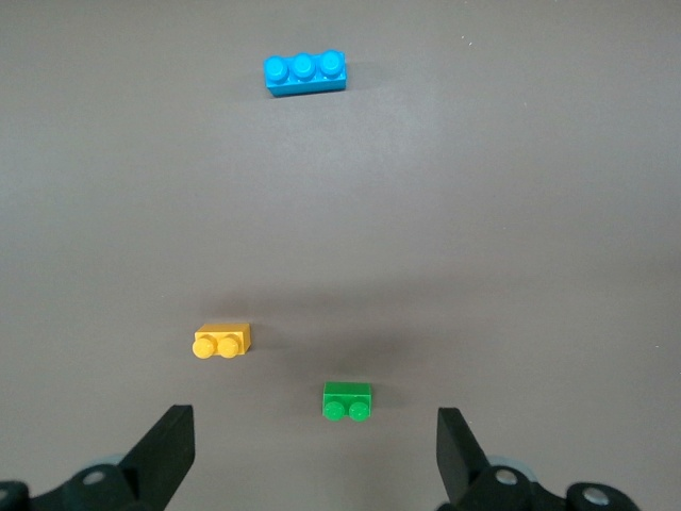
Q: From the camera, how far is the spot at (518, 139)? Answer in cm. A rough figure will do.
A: 53 cm.
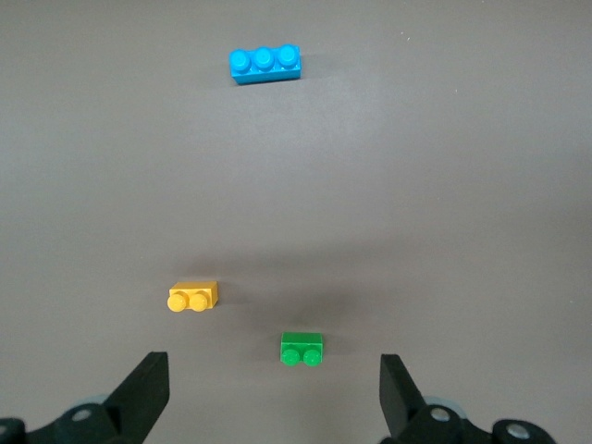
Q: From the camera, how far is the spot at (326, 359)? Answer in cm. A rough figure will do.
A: 58 cm.
